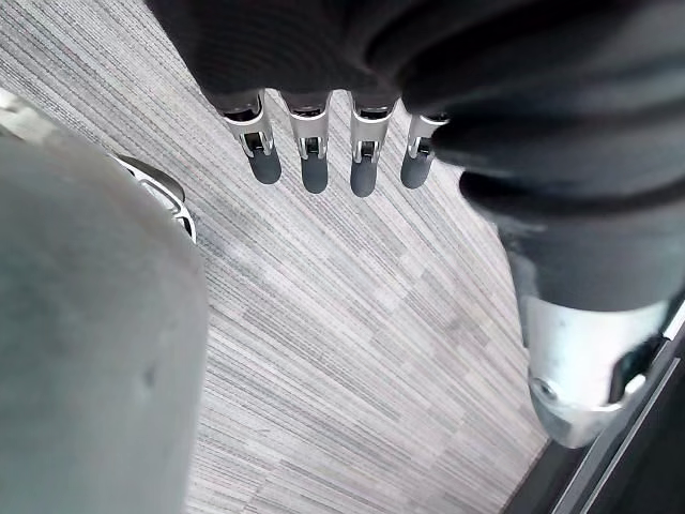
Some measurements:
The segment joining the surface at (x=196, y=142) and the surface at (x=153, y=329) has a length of 511 mm.
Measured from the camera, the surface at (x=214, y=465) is 676 mm away.
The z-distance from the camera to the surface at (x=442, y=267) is 835 mm.
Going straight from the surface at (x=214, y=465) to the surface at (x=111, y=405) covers 690 mm.
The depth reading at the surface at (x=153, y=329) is 148 mm.
